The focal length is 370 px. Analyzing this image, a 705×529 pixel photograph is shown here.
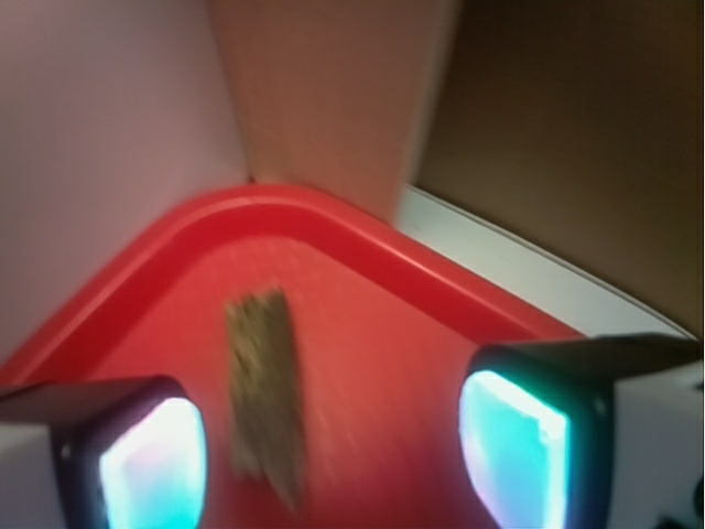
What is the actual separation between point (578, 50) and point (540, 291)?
0.287 ft

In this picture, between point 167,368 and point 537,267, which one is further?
point 537,267

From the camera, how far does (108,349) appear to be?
12.6cm

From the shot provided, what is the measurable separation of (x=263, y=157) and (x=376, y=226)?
0.185 feet

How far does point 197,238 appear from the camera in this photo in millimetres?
144

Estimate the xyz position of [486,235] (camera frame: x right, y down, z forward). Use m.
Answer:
(0.066, -0.015, 0.158)

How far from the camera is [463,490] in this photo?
0.352 feet

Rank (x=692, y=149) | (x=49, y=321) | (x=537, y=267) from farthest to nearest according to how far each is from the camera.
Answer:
(x=537, y=267), (x=49, y=321), (x=692, y=149)

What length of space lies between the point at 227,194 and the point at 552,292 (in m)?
0.14

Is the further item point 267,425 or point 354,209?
point 354,209

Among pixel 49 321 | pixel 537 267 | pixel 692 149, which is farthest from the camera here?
pixel 537 267

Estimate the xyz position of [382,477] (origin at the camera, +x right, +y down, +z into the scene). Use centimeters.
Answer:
(1.5, 6.3, 10.8)

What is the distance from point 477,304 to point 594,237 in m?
0.06

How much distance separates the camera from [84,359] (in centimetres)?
12.2

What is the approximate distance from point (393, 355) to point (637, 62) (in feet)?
0.38

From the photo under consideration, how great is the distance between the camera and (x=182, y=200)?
0.15m

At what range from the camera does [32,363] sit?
0.365 ft

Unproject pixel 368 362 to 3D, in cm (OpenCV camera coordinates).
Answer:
(1.2, 3.2, 12.6)

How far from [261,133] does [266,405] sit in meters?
0.10

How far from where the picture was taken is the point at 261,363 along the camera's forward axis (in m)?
0.12

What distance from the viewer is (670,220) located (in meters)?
0.12

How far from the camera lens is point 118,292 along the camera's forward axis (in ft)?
0.42
